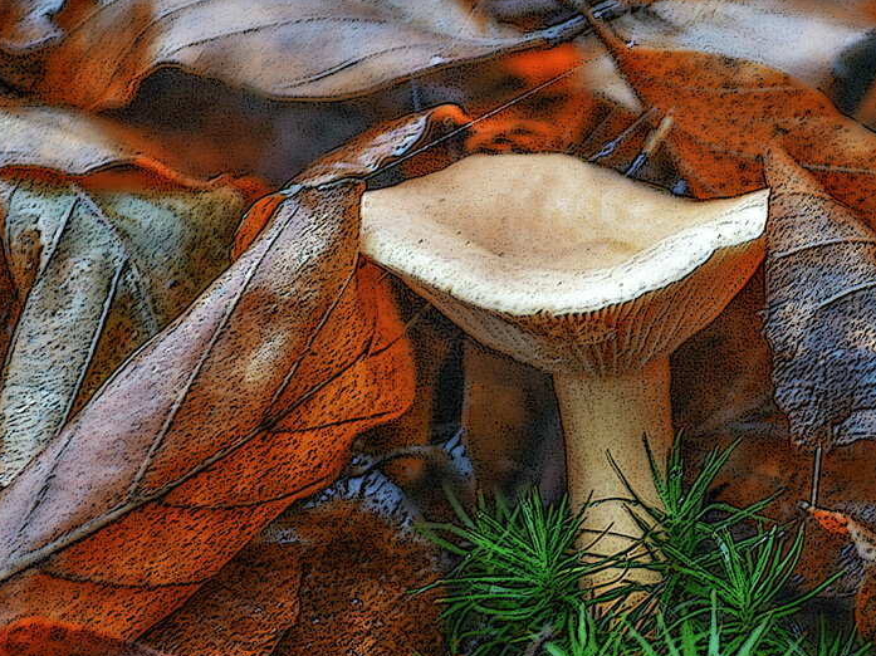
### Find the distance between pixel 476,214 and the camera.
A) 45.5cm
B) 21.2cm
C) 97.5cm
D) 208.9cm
B) 21.2cm

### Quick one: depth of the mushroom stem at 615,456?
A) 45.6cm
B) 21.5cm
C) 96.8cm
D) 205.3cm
B) 21.5cm

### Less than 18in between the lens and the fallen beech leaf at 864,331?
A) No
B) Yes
B) Yes

